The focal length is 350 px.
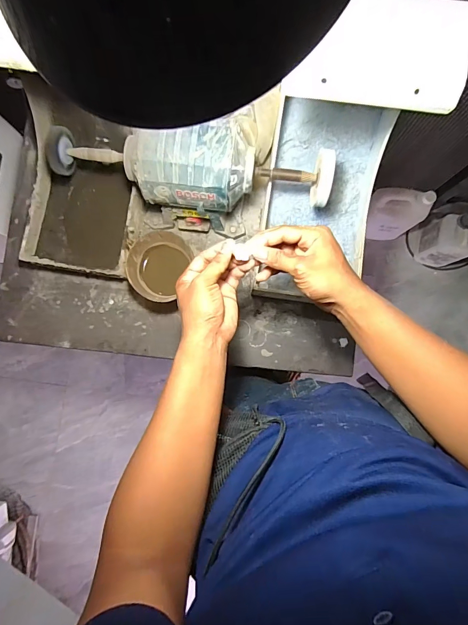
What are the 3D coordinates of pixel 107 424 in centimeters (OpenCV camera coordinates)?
(-52.5, 46.4, 146.0)

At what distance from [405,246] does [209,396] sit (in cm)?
128.1

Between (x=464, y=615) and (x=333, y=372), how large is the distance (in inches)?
19.25

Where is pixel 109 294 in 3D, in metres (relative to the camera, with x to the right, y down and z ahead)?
(-0.245, -0.035, 0.692)

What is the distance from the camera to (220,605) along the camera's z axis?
9.63 inches

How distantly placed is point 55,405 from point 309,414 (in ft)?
4.047

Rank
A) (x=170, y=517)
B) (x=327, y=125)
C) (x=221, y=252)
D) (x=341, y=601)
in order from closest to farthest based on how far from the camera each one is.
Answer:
(x=341, y=601), (x=170, y=517), (x=221, y=252), (x=327, y=125)

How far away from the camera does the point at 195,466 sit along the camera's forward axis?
389 mm

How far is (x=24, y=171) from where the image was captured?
0.712 meters

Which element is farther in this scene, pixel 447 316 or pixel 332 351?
pixel 447 316

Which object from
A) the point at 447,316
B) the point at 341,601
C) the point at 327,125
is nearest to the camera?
the point at 341,601

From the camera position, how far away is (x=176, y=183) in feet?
1.783

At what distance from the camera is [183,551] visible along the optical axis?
1.183 ft

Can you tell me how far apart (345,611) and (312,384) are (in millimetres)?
368

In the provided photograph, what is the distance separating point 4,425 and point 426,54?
5.414ft

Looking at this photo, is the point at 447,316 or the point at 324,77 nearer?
the point at 324,77

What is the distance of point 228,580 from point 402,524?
0.138 m

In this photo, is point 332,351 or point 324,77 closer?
point 324,77

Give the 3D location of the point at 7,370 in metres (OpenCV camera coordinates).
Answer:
(-0.894, 0.229, 1.386)

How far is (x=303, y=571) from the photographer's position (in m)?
0.256

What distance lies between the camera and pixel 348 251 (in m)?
0.678

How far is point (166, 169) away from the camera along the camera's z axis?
53.1 cm

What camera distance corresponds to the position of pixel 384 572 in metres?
0.236
